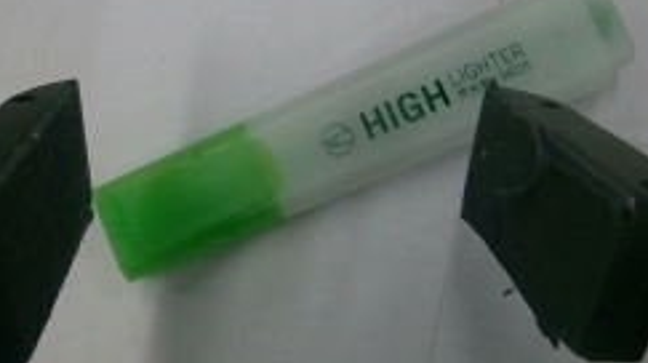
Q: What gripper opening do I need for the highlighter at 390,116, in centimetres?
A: 2.3cm.
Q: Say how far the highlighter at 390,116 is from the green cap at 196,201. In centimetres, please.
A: 4.6cm.
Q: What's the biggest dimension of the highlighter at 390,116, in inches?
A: 4.7in.
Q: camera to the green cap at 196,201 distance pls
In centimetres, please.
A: 12.7cm.
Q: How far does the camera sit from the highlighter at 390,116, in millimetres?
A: 123mm.
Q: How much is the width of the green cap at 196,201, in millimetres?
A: 23mm.
